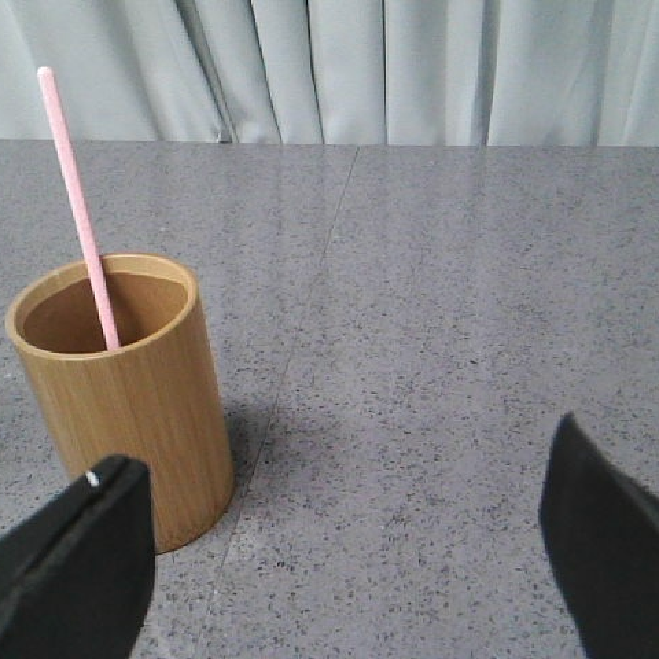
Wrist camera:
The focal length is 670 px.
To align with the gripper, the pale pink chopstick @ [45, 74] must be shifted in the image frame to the right.
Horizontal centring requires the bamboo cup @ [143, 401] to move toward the right.
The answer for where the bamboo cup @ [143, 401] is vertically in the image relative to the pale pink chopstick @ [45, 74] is down.
